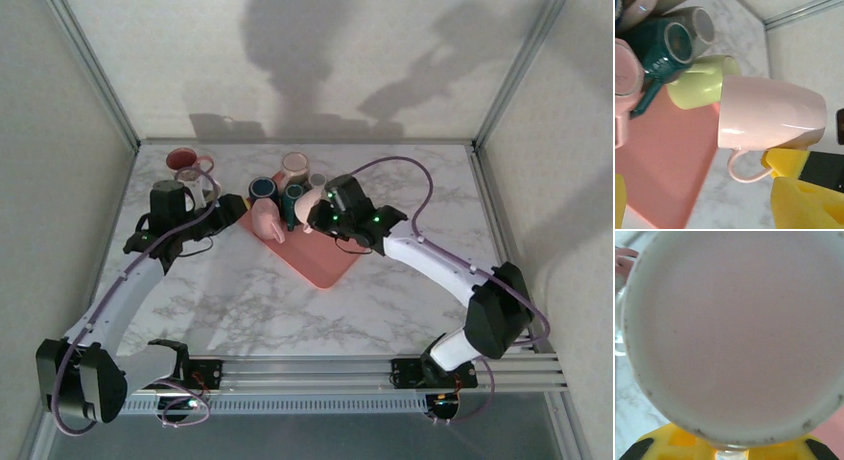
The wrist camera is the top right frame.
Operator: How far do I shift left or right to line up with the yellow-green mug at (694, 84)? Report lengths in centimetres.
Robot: Left by 0.9 cm
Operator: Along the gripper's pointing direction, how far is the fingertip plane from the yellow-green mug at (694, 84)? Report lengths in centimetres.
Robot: 27.0 cm
